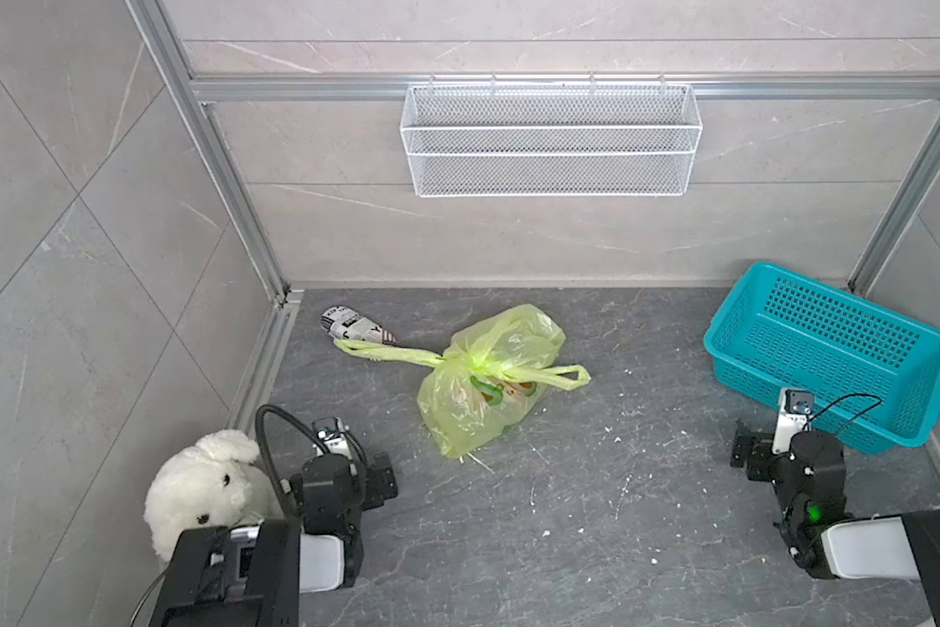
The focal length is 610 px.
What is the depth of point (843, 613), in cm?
84.1
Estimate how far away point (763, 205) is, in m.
1.117
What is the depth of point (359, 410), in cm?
105.7
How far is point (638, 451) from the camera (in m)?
0.999
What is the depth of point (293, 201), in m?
1.111
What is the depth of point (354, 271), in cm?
124.6
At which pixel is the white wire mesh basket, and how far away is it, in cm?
(626, 146), 90.0 cm
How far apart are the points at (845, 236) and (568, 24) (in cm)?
67.9
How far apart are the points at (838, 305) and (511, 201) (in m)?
0.613
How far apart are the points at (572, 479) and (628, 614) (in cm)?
21.3
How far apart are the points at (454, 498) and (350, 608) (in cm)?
20.9
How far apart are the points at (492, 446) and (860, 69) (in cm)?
81.9
